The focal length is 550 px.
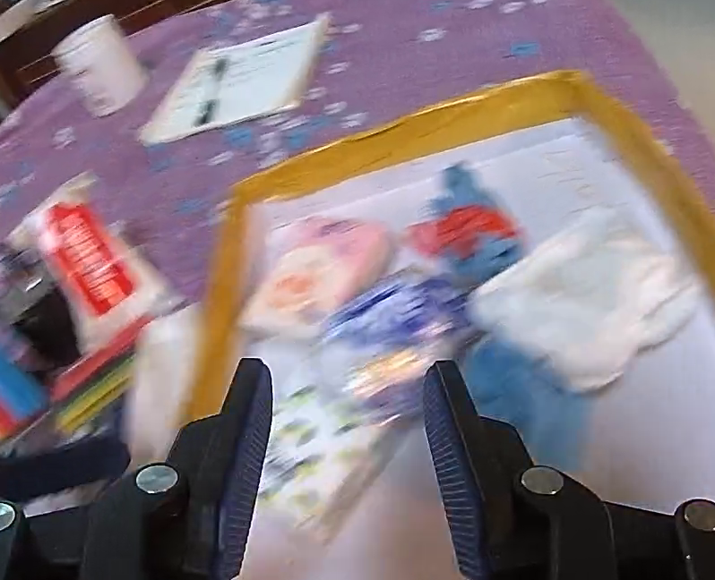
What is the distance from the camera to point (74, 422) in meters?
0.281

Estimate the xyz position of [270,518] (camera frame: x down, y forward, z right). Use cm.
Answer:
(10.3, 22.8, -3.8)

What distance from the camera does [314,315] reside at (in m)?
0.264

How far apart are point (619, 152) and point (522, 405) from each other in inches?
6.77

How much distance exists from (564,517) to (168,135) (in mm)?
525

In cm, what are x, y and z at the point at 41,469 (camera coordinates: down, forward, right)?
(6.9, 17.1, -11.4)

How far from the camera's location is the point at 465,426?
9.8cm

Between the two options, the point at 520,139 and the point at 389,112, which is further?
the point at 389,112

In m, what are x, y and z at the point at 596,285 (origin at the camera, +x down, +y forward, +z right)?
(0.000, 0.193, 0.089)

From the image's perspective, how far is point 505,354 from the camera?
19.7 centimetres

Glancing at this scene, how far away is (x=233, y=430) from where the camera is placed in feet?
0.318

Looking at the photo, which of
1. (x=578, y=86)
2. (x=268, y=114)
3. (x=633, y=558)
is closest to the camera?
(x=633, y=558)

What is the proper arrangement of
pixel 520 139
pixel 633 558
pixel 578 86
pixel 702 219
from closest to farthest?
1. pixel 633 558
2. pixel 702 219
3. pixel 578 86
4. pixel 520 139

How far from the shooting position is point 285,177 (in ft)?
1.110

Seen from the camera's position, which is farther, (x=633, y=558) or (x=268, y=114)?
(x=268, y=114)

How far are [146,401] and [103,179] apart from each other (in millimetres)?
368

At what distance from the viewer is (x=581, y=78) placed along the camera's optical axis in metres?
0.279

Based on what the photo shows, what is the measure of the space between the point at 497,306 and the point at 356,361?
0.059 m

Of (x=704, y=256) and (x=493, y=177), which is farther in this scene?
(x=493, y=177)

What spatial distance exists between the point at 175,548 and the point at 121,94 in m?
0.667

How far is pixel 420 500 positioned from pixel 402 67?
14.63 inches

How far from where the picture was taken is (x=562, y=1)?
0.441m

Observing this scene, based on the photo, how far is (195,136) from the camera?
0.496 metres
